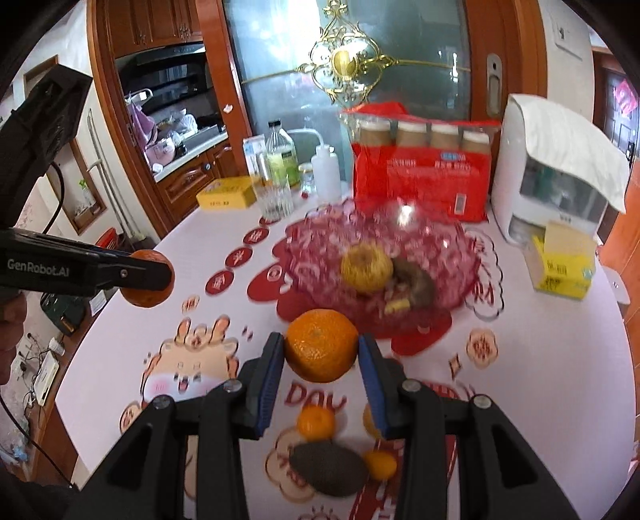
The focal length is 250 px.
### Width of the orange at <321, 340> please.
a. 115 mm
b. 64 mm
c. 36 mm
c

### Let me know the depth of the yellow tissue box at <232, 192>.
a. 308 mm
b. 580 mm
b

